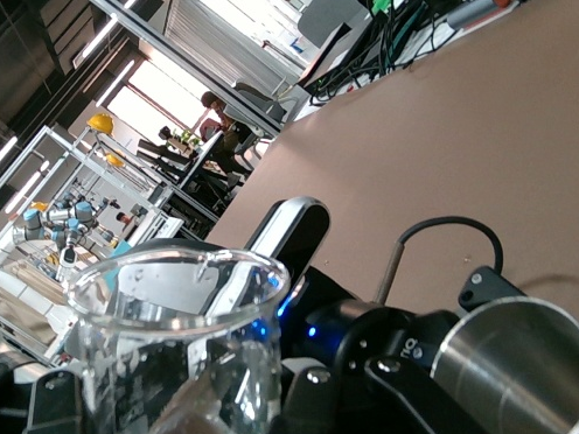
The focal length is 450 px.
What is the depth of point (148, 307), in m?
0.127
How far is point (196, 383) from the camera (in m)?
0.103
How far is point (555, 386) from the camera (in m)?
0.136
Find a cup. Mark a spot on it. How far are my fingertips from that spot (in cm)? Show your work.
Where the fingertips would meet: pixel (200, 333), depth ≈ 16.4 cm
Cup: pixel (179, 333), depth ≈ 10.4 cm
Forward = object depth − fingertip depth = 10.4 − 16.4 = -6.0 cm
Right of the fingertips ≈ -0.1 cm
Down from the fingertips ≈ -2.2 cm
Distance = √(forward² + right² + down²) = √((-6.0)² + (-0.1)² + (-2.2)²) = 6.4 cm
